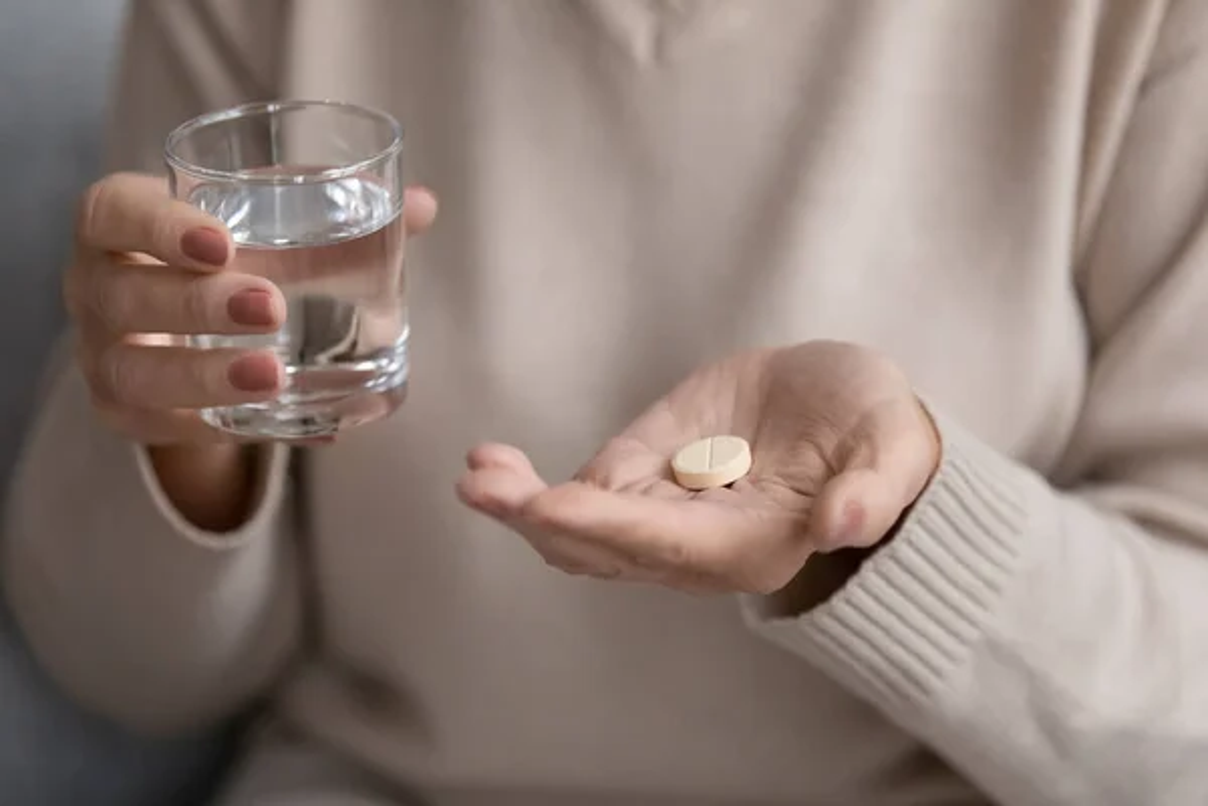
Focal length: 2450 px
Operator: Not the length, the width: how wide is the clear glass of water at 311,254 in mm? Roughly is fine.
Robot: About 72mm.
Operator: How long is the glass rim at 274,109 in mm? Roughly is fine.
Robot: About 74mm.
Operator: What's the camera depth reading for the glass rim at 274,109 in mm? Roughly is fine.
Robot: About 817mm.
